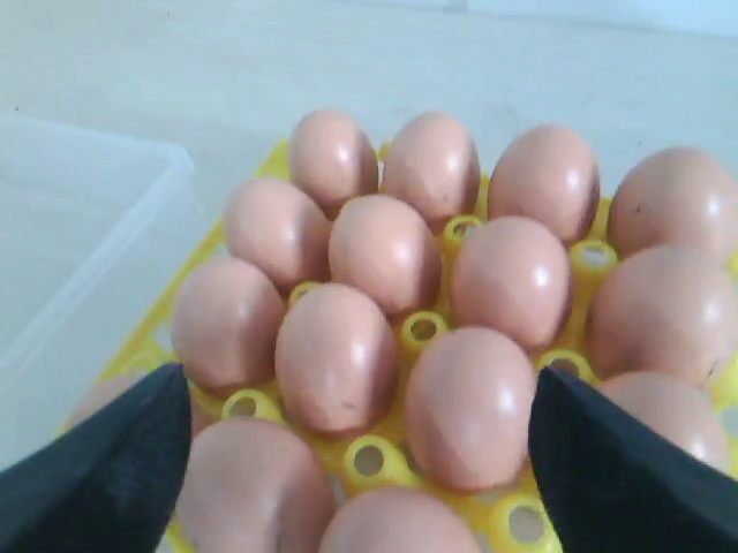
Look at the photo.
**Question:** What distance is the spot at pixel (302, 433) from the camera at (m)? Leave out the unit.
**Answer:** 0.192

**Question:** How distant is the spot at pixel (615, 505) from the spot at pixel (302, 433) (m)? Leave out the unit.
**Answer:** 0.131

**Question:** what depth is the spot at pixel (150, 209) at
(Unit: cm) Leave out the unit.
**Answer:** 26.2

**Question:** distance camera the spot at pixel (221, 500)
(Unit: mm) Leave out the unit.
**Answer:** 160

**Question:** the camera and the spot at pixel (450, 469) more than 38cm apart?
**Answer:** No

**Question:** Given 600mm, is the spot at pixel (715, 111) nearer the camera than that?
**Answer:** Yes

